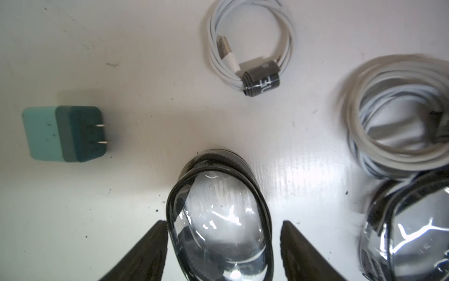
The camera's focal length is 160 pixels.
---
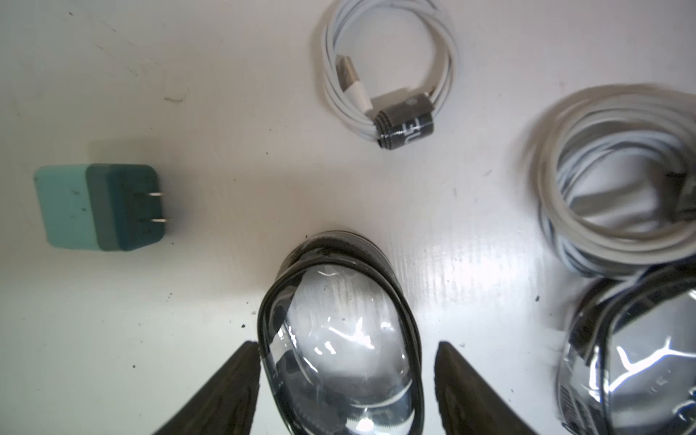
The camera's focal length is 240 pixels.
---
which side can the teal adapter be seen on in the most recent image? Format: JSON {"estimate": "left"}
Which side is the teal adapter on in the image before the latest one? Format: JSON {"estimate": "left"}
